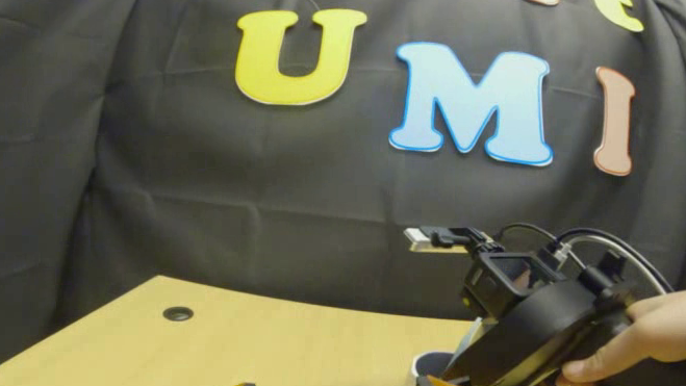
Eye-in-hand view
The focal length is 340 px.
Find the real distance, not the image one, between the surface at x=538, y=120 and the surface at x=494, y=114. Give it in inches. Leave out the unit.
4.9

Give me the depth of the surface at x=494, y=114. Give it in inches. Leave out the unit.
30.8

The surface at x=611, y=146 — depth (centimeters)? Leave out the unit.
70.2

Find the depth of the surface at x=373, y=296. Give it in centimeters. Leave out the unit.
80.3

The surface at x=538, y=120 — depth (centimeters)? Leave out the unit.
75.4

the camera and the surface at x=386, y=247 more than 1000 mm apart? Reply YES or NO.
NO.

